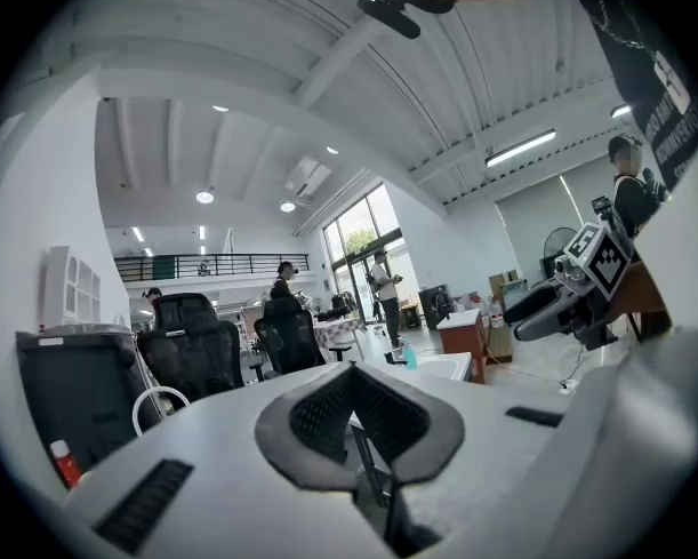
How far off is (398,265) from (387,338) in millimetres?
2397

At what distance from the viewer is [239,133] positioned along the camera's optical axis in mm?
3446

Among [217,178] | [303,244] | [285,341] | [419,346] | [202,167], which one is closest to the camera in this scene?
[285,341]

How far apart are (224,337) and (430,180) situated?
11.413 feet

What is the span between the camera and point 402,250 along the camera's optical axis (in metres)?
5.083

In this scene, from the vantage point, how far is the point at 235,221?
601.9cm

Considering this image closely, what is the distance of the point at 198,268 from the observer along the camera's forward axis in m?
4.910

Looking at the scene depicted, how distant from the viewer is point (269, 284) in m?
6.340

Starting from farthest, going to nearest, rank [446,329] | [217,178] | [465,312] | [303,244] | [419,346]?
[303,244], [217,178], [419,346], [465,312], [446,329]

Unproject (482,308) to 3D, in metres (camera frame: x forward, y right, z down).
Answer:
(2.945, 2.678, 0.581)

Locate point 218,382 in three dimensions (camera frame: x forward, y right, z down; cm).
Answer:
(63.2, -61.3, 48.9)

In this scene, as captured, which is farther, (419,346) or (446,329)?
(419,346)

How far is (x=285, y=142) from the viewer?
13.514ft

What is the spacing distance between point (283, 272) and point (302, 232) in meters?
5.899

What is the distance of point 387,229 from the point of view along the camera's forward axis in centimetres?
533.9

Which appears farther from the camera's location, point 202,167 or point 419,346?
point 202,167

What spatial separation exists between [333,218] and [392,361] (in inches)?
264.28

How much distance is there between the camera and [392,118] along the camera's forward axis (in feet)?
4.451

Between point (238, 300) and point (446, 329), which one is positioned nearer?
point (446, 329)

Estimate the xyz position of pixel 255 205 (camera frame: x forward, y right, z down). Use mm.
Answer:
(6586, -4048, -3210)

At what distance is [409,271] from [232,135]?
6.526 meters

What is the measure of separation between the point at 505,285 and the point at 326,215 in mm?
6298

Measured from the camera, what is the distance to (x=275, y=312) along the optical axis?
4.698 ft
